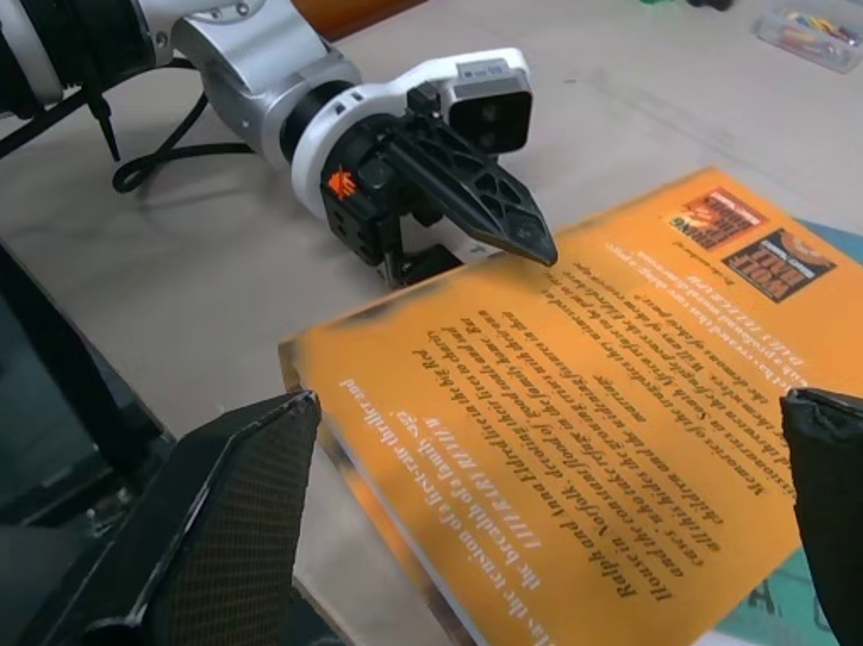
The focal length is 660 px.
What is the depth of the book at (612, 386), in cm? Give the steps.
Actual size ≈ 15.4 cm
Endpoints: (497, 257), (774, 568)
Apparent size = √((774 - 497)² + (568 - 257)²) = 416 px
Distance = focal length · actual size / apparent size = 660 · 15.4 / 416 = 24.4 cm
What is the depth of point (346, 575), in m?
0.244
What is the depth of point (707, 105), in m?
0.500
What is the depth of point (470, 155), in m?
0.266
